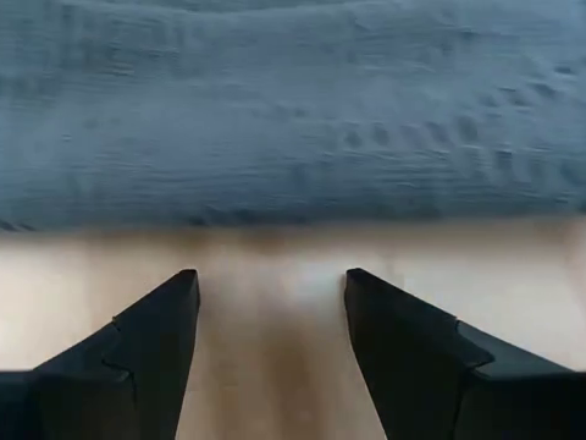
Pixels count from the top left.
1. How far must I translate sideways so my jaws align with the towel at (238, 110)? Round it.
1 cm to the left
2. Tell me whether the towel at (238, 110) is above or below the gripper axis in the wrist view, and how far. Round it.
5 cm up
